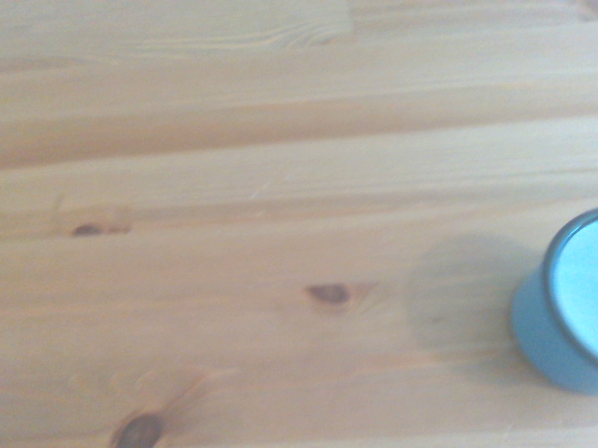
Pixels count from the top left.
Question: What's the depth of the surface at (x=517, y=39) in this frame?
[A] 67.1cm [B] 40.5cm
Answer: [B] 40.5cm

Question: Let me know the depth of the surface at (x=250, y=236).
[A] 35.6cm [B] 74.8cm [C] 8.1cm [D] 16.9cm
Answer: [A] 35.6cm

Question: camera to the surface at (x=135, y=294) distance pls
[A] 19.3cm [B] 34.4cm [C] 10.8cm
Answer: [B] 34.4cm

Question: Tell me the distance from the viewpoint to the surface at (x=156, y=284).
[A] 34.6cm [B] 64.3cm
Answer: [A] 34.6cm

